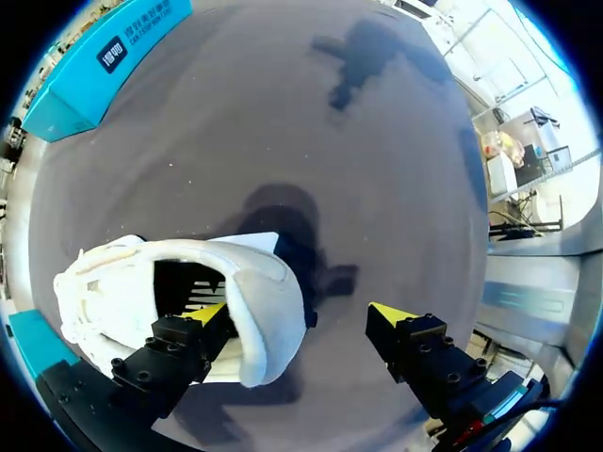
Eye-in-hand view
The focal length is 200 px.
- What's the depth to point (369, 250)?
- 7.4in
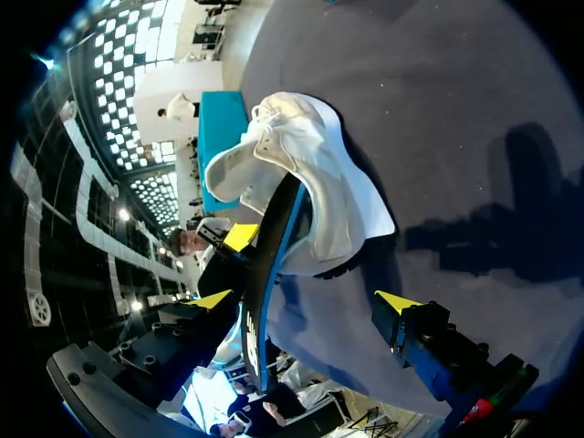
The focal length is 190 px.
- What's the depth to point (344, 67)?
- 7.2in
